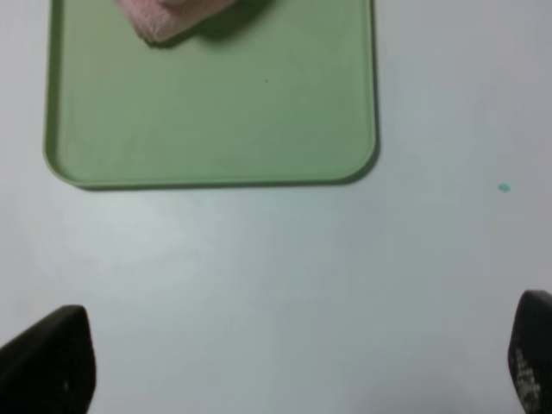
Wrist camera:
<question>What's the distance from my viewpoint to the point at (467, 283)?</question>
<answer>~39.7 centimetres</answer>
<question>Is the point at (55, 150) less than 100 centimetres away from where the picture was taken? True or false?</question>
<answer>true</answer>
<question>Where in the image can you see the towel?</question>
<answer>(168, 15)</answer>
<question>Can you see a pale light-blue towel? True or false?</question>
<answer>false</answer>
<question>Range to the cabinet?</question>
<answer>I don't see the cabinet anywhere in the frame.</answer>
